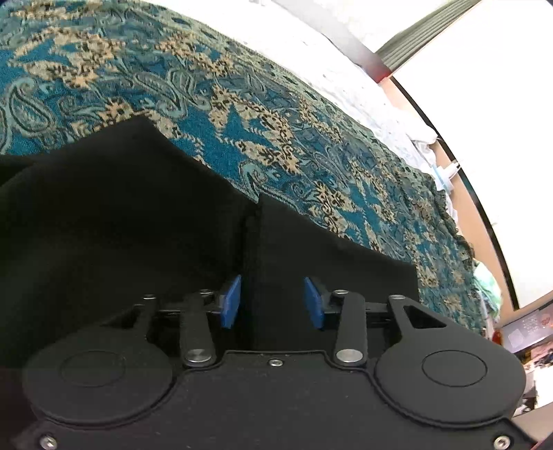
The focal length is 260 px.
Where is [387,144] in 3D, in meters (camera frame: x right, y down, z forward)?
(0.311, -0.204, 0.650)

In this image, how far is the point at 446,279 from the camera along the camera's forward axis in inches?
17.95

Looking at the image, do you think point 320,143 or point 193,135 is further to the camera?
point 320,143

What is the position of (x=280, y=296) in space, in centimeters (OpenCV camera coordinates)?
(0.3, 5.1, 16.3)

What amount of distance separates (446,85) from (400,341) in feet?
5.09

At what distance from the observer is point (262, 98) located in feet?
1.05

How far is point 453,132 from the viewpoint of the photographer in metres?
1.01

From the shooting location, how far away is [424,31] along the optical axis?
1.15 m

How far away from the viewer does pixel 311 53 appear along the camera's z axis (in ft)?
2.34

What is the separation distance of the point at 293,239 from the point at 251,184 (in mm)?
62

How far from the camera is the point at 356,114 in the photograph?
0.60m

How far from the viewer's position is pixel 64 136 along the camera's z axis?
0.409 ft

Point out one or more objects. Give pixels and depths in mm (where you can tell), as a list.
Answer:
- white sheet (345, 79)
- curtain (425, 35): 1156 mm
- teal-and-tan paisley bedspread (242, 114): 269 mm

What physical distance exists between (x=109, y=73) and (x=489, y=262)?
1.27 meters

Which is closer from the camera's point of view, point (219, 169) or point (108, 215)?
point (108, 215)

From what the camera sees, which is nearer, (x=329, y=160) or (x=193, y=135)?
(x=193, y=135)

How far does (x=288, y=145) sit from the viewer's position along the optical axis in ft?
0.97

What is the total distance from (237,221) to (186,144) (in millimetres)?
83
